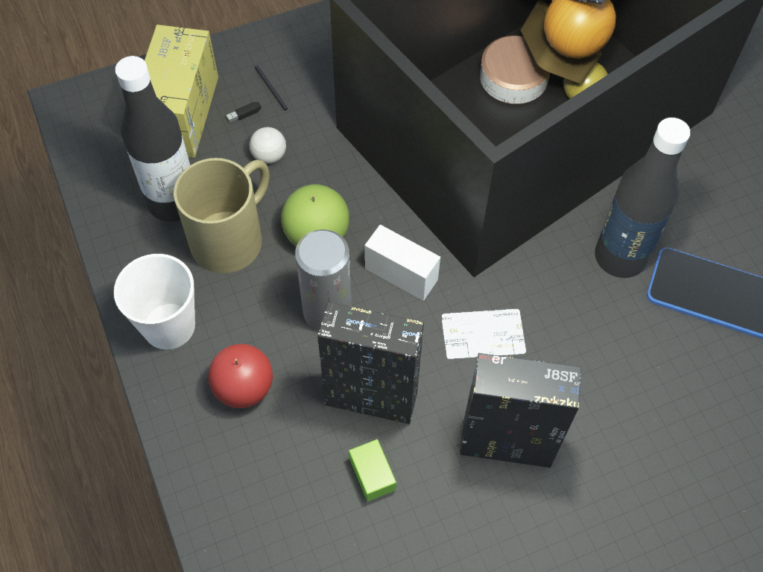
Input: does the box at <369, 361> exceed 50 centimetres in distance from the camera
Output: Yes.
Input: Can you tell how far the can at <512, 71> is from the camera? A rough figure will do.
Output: 123 centimetres.
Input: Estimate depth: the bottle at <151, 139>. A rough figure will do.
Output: 105 centimetres.
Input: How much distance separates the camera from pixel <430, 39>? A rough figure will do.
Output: 120 centimetres.
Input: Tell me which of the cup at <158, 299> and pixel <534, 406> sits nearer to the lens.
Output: Pixel <534, 406>.
